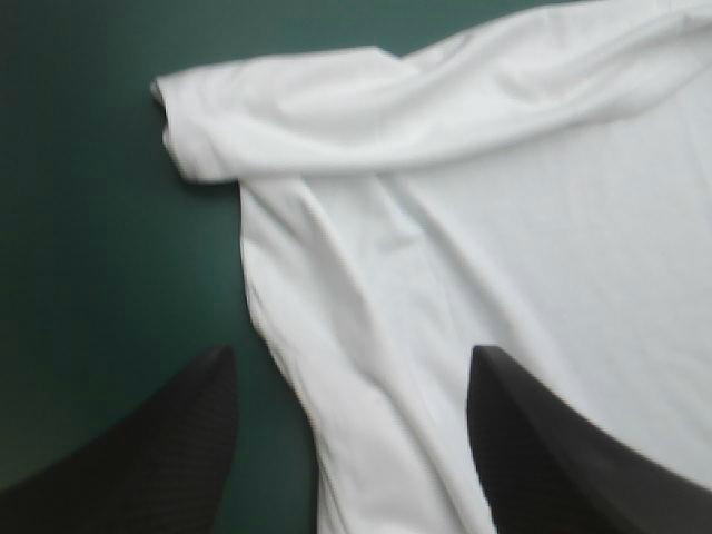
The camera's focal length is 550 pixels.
Measured from the camera, the farther of the surface at (451, 145) and the surface at (137, 255) is the surface at (451, 145).
The camera is separated from the surface at (649, 292) by 36.5cm.
The estimated distance from the surface at (526, 29) to the surface at (369, 191) is 16.8cm.
The camera sees the surface at (407, 260) at a depth of 33.9cm.
The depth of the surface at (526, 29) exceeds that of the surface at (439, 318) by 5.2cm.
